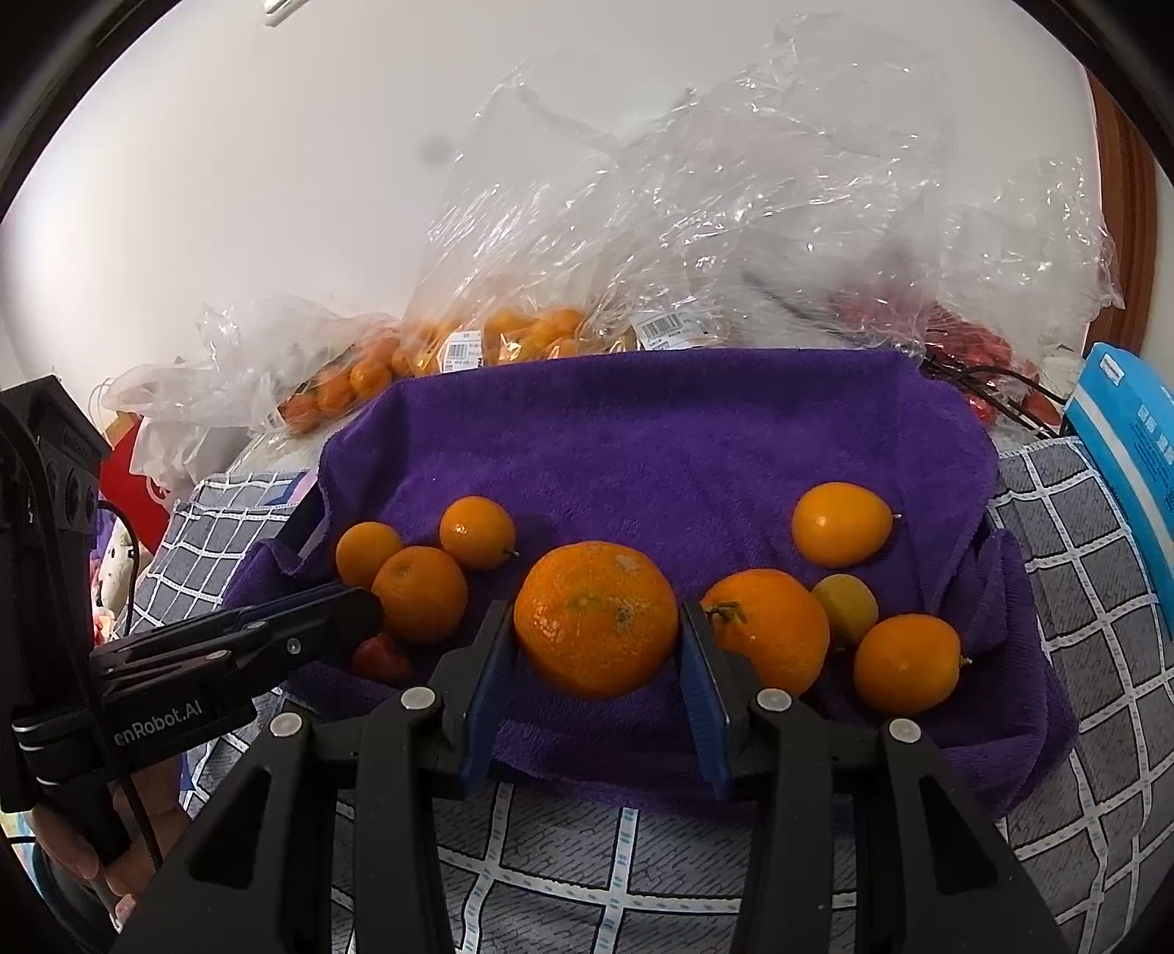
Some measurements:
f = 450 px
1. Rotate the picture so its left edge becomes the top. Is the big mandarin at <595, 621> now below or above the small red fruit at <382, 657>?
below
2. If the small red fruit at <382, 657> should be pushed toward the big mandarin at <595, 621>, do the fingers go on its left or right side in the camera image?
left
